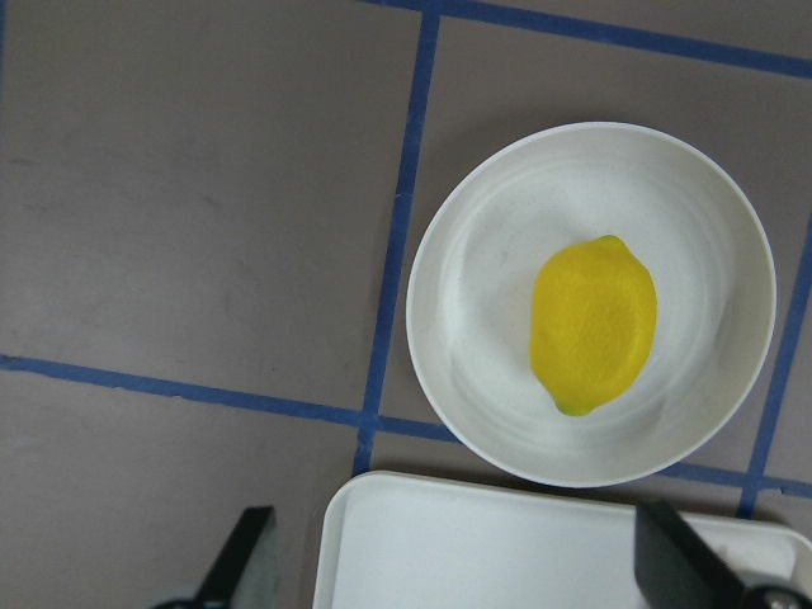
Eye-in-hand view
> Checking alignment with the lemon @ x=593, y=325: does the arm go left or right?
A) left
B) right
B
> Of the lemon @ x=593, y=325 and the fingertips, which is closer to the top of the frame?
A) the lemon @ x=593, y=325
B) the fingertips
A
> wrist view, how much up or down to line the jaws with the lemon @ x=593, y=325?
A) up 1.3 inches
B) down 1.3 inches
A
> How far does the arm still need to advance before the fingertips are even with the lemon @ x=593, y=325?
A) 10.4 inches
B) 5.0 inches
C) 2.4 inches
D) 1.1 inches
B
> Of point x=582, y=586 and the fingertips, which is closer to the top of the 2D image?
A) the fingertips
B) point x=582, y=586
A
